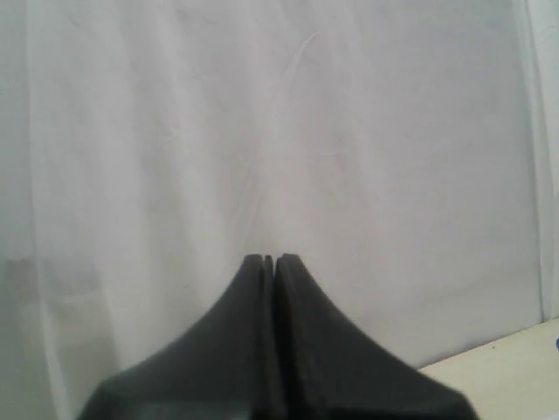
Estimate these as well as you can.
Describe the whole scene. A pale, slightly wrinkled sheet hangs across most of the view, with a light-coloured surface at the lower right. The dark, blurry fingers of a gripper come up from the bottom with their tips together. A small bit of something blue is just visible at the right edge.
How far is point (345, 282) from where the picture was taken (mm)? 810 millimeters.
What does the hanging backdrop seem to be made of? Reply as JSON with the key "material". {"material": "fabric"}
I want to know how far the white curtain near (263, 122) is from the camera. Use mm. 757 millimeters.
Along the viewing direction, how far away is point (463, 17) (mm)? 913 millimeters.
I'd like the distance from the camera to point (436, 252). Use mm. 886 millimeters.
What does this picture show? A dark gripper points toward a pale, curtain-like sheet hanging behind a light-coloured surface.
